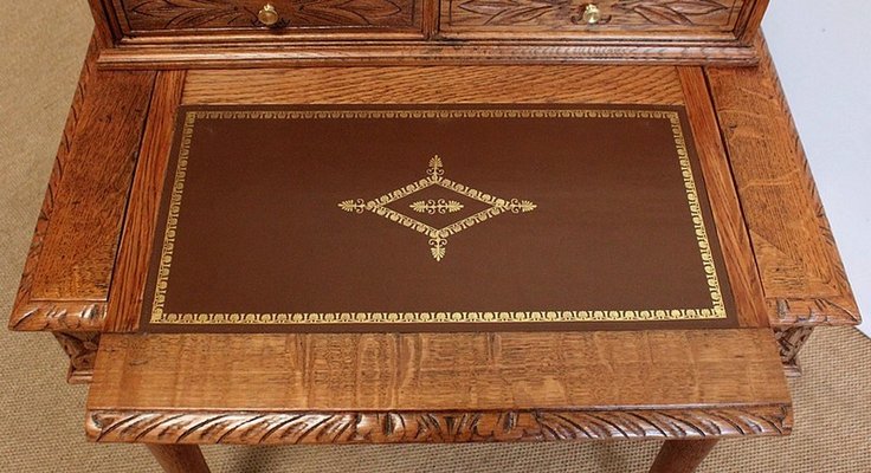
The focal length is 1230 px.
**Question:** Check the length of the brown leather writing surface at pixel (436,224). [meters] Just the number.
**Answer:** 0.66

